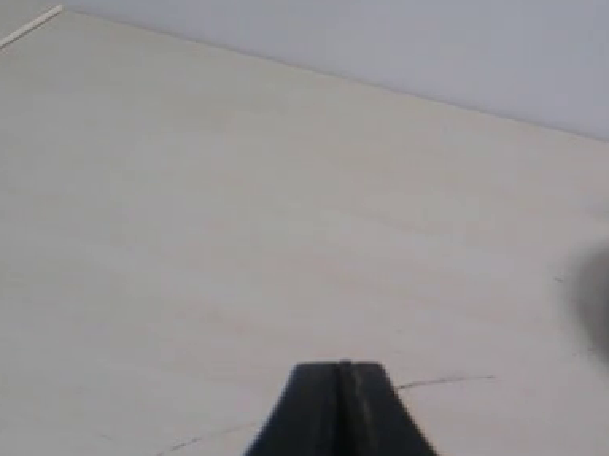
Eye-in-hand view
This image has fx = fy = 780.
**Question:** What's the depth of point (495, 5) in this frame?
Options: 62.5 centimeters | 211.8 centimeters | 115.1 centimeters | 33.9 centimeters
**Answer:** 62.5 centimeters

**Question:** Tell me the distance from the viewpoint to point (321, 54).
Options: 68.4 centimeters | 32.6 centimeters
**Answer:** 68.4 centimeters

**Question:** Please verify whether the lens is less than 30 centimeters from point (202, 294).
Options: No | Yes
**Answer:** No

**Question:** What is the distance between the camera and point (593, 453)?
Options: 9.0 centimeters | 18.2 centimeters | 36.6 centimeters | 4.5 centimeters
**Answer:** 36.6 centimeters

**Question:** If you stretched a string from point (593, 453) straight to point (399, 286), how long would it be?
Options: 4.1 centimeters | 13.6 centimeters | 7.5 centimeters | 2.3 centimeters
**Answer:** 13.6 centimeters

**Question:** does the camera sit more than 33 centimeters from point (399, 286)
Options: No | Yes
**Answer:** Yes

